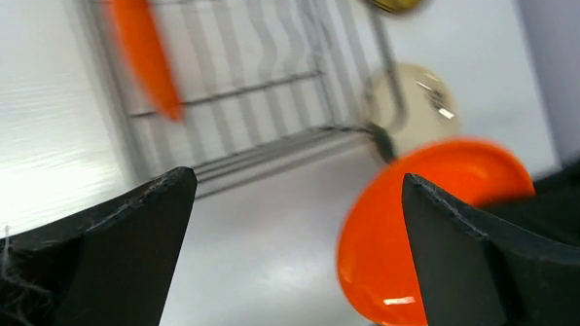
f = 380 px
(1) hey, is the gripper to the right of the dish rack located at (x=275, y=48) right now?
[A] Yes [B] No
Solution: [A] Yes
(2) In the camera view, which horizontal direction from the gripper is the orange plate located at (x=474, y=169) in?
[A] left [B] right
Solution: [B] right
(3) in terms of distance from the camera, is the orange plate located at (x=474, y=169) farther or closer than the dish rack located at (x=275, y=48)?
[A] farther [B] closer
Solution: [B] closer
